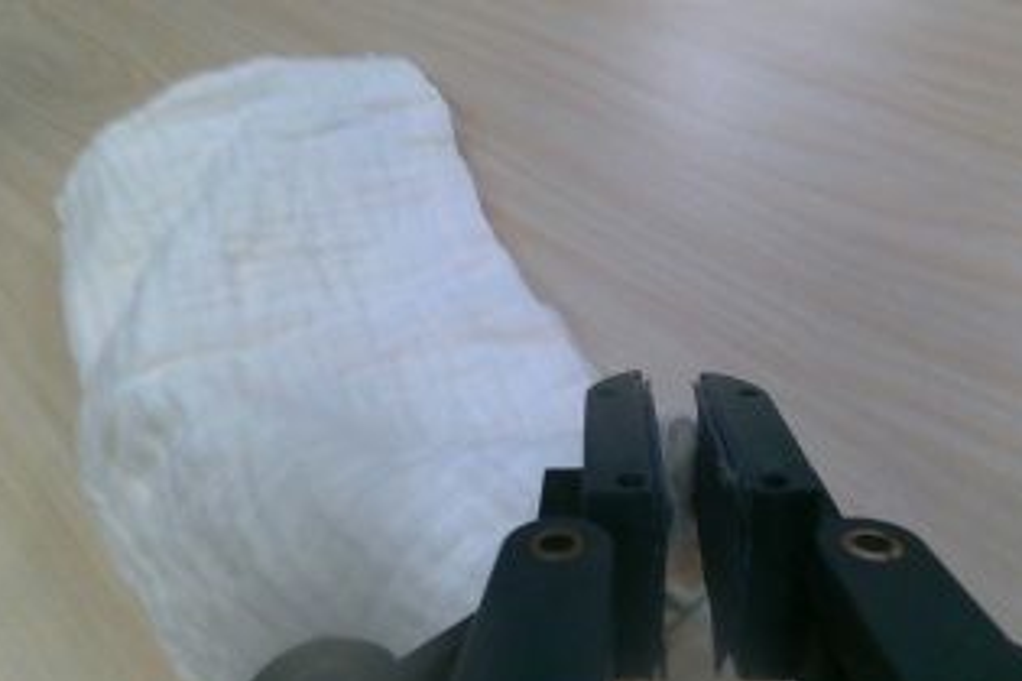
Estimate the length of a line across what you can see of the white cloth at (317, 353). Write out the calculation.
Physical size: about 12.9 cm
Edges: (84, 478), (505, 254)
Size in pixels = sqrt((505 - 84)^2 + (478 - 254)^2) = 477 px
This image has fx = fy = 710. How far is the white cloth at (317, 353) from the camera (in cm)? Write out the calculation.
Distance = focal length * physical size / size in pixels = 710 * 12.9 / 477 = 19.2 cm
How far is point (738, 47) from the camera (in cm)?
27.1
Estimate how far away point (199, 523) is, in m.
0.164
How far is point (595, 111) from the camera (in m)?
0.260
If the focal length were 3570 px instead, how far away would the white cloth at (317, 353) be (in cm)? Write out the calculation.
Distance = focal length * physical size / size in pixels = 3570 * 12.9 / 477 = 96.5 cm
